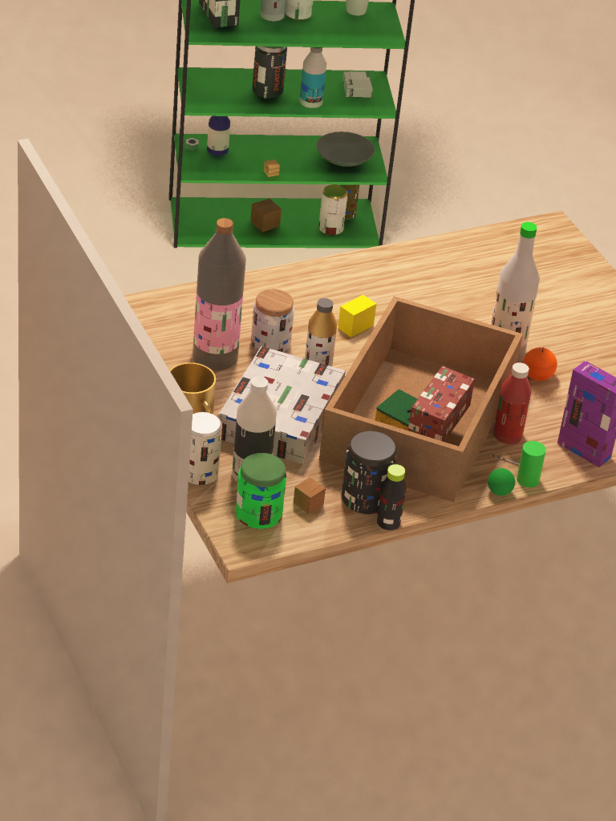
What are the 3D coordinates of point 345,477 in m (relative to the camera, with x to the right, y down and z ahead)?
(0.066, 0.118, 3.673)

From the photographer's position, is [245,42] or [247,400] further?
[245,42]

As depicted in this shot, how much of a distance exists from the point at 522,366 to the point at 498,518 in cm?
95.3

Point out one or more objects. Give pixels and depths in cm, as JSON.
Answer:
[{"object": "bottle", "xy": [392, 499], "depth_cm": 362.0}, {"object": "cylinder", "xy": [531, 463], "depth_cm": 375.1}]

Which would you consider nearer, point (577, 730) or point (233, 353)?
point (233, 353)

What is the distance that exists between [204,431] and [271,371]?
0.293 m

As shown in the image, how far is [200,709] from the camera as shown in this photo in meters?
4.180

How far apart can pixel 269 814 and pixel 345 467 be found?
0.759 meters

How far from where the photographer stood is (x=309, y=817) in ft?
13.096

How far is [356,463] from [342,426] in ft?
0.396

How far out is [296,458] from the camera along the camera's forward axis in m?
3.779

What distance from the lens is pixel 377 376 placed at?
3994 millimetres

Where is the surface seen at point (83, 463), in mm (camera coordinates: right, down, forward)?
(-414, 97, 3844)

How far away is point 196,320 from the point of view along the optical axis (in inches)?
154.51

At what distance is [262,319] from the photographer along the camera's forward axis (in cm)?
396.7

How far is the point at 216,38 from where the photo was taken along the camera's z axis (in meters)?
5.035

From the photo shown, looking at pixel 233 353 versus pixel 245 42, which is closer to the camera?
pixel 233 353

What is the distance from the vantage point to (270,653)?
4315mm
